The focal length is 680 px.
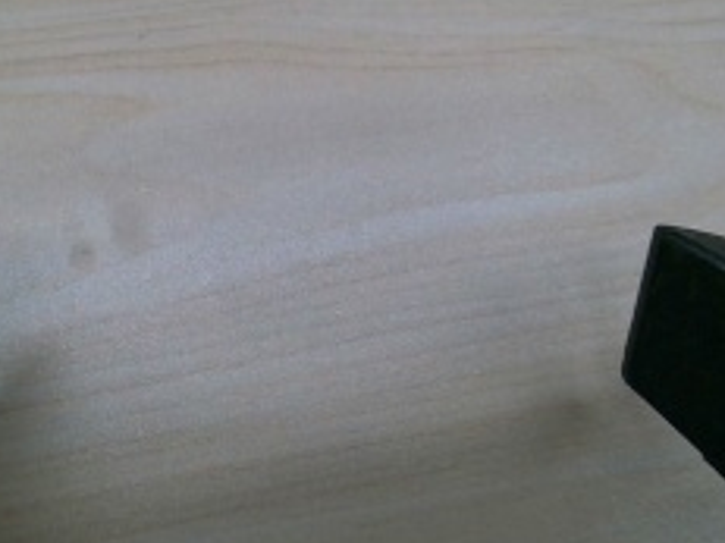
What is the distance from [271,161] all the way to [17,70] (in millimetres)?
51

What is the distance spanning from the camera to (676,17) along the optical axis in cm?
14.3

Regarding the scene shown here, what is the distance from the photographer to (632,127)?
0.13 m

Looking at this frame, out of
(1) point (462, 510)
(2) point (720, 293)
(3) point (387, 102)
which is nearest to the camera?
(2) point (720, 293)

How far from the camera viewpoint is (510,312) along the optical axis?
0.11 metres

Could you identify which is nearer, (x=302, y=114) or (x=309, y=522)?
(x=309, y=522)

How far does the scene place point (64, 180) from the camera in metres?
0.11

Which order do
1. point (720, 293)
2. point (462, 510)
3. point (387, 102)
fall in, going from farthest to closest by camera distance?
1. point (387, 102)
2. point (462, 510)
3. point (720, 293)

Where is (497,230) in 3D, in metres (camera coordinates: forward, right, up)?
(0.119, 0.022, 0.007)

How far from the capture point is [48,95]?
11.5cm

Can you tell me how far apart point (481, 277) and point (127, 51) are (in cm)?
7.6

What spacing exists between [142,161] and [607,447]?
86 mm

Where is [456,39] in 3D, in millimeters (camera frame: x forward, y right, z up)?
(133, 17, 44)

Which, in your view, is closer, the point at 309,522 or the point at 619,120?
the point at 309,522

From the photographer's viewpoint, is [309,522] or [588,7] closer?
[309,522]

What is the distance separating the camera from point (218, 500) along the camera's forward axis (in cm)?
9.6

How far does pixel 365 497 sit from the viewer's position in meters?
0.10

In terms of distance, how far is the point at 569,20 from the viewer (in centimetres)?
13.9

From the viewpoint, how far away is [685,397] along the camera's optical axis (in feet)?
0.29

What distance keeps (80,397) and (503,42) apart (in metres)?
0.10

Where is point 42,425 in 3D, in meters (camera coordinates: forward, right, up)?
(0.095, -0.047, -0.023)

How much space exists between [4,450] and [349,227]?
0.210ft

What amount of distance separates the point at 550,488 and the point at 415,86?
7.1cm
